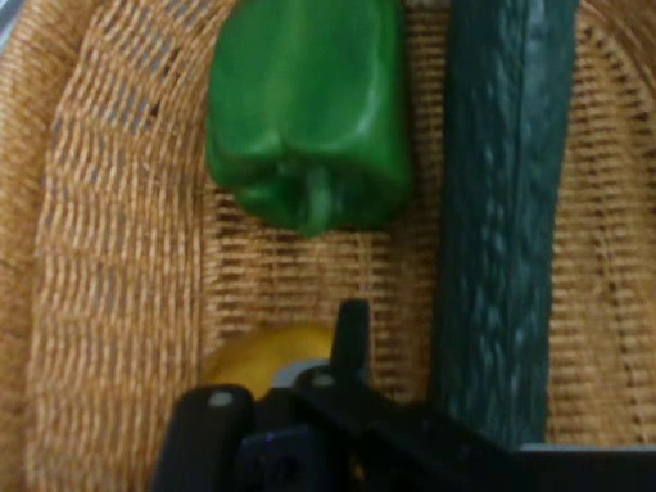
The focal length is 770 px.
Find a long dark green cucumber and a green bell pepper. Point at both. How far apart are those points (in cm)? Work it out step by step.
Long dark green cucumber: at (507, 132), depth ~ 21.4 cm
Green bell pepper: at (308, 113), depth ~ 23.0 cm
Offset across the image ~ 5.8 cm
Depth offset = 23.0 - 21.4 = 1.6 cm
Straight-line distance = sqrt(offset across the image**2 + depth offset**2) = sqrt(5.8**2 + 1.6**2) = 6.0 cm
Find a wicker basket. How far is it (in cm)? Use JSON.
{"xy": [116, 260], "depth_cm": 26.8}
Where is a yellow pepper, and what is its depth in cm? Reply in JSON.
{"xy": [262, 359], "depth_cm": 22.9}
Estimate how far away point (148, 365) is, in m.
0.26
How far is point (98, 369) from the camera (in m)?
0.25
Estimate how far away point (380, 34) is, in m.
0.24
